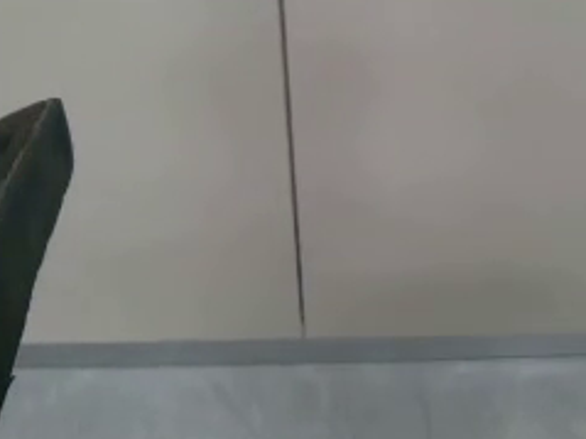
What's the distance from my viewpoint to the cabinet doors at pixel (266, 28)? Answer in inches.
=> roughly 21.3 inches
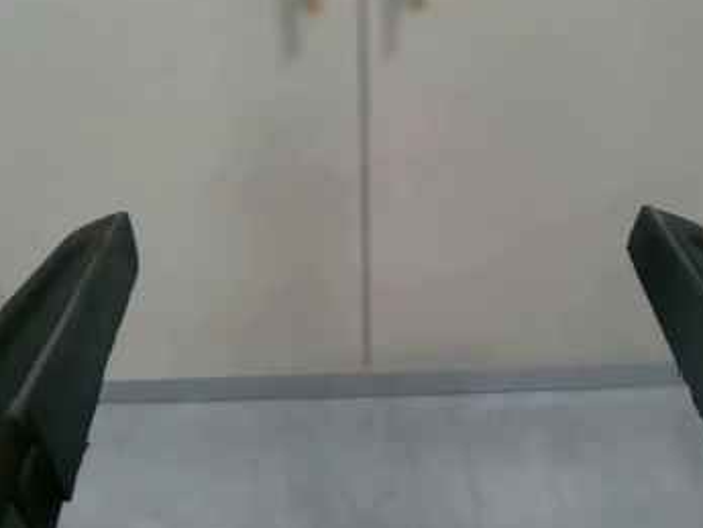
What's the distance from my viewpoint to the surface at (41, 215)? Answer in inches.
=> roughly 25.3 inches
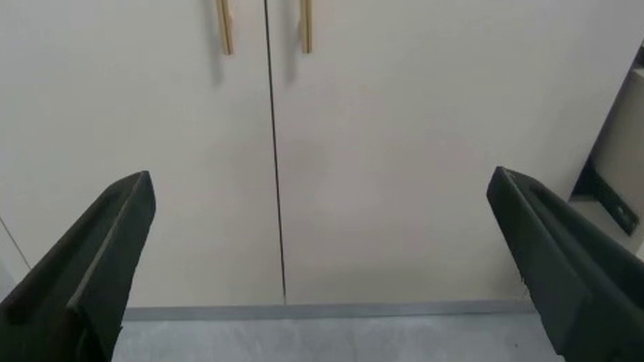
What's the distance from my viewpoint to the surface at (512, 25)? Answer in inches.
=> roughly 19.5 inches
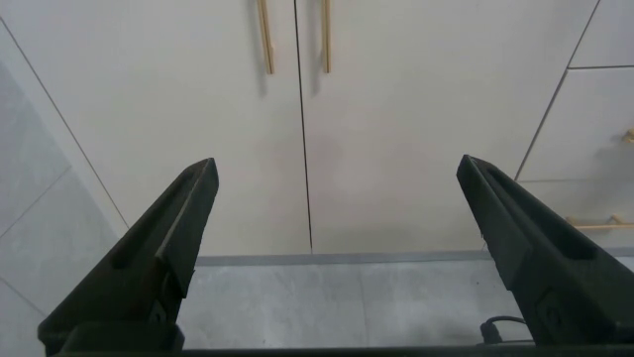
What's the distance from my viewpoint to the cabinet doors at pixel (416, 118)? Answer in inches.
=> roughly 21.2 inches
